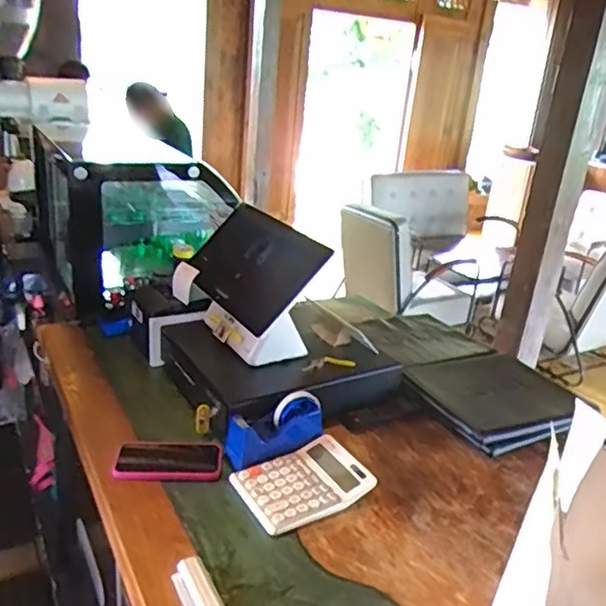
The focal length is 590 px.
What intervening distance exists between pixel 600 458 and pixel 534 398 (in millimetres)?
537

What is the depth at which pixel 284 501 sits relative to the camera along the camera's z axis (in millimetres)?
868

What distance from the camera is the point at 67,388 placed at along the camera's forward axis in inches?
45.71

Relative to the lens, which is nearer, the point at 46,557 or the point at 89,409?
the point at 89,409

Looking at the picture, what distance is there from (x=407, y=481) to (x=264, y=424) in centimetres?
25.2

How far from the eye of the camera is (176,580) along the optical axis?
74.6cm

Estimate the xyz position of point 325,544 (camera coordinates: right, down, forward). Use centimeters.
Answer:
(3.2, 33.4, 82.3)

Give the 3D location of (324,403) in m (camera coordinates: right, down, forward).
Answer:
(0.039, 0.178, 1.057)

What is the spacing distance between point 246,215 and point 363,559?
665 millimetres

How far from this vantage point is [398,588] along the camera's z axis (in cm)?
77.0

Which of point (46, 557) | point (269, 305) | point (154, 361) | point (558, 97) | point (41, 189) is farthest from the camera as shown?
point (41, 189)

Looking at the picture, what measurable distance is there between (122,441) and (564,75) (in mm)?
1942

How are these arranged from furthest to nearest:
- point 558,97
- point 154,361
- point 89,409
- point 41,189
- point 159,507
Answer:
1. point 41,189
2. point 558,97
3. point 154,361
4. point 89,409
5. point 159,507

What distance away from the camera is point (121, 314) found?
4.464 ft

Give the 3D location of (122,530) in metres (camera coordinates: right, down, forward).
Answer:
(-0.244, 0.307, 0.804)

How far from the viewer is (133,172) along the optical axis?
6.223ft

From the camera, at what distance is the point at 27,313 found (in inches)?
80.46

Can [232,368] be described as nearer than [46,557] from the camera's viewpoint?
Yes

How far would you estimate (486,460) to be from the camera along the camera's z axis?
1.043 meters

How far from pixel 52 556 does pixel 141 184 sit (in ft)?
4.069

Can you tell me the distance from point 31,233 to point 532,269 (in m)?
1.990

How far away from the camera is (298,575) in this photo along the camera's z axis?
76.1 cm

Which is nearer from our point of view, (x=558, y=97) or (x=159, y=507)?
(x=159, y=507)
